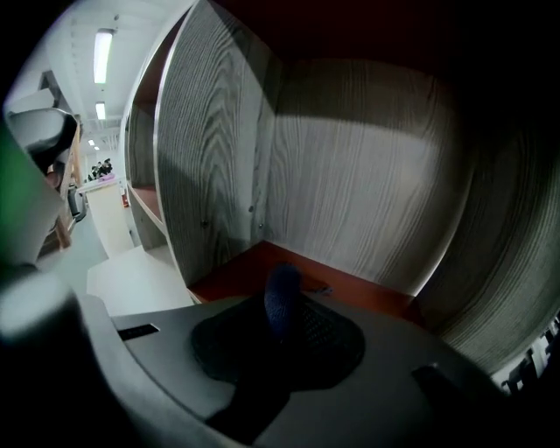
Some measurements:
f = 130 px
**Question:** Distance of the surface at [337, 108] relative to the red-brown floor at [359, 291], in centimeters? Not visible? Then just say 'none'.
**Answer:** 21.3

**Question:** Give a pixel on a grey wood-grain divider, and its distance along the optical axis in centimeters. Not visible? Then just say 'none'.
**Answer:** [209, 149], 9.1 centimeters

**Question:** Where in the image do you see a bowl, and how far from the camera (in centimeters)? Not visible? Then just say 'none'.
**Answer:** none

